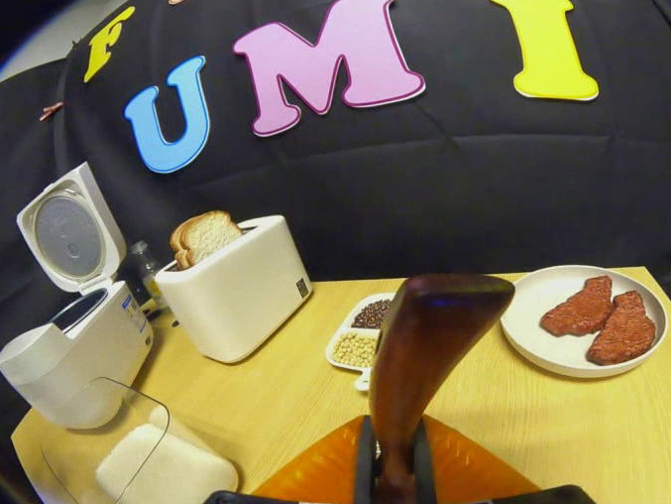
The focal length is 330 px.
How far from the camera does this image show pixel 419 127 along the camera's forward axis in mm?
492

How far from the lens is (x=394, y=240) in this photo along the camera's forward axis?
599 mm

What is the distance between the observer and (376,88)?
488mm

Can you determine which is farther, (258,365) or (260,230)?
(260,230)

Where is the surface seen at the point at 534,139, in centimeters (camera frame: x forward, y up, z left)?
(42.3, 22.3, -31.5)

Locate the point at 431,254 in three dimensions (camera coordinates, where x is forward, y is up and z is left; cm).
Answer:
(58.2, -0.4, -18.0)

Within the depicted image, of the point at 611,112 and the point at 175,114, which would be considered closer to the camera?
the point at 611,112

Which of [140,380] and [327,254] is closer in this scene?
[140,380]

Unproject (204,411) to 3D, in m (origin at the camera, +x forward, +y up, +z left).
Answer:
(0.325, -0.213, 0.172)

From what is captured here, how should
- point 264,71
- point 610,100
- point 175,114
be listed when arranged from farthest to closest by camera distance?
point 175,114 > point 264,71 > point 610,100

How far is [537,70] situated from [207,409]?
29.09 inches

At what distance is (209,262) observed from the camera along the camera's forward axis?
1.246 feet

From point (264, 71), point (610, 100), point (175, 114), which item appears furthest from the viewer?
point (175, 114)

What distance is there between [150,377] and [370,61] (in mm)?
708

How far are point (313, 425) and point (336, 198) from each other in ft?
1.498

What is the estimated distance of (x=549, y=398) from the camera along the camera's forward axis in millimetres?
202

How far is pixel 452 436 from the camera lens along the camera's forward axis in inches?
4.07

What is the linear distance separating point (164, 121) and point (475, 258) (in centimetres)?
82.8

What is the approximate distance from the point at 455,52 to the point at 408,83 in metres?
0.106

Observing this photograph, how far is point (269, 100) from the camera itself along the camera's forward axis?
0.567 metres

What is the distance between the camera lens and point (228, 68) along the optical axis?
1.836ft

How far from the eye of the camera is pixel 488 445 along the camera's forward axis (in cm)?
18.4

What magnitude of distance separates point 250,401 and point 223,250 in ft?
0.702
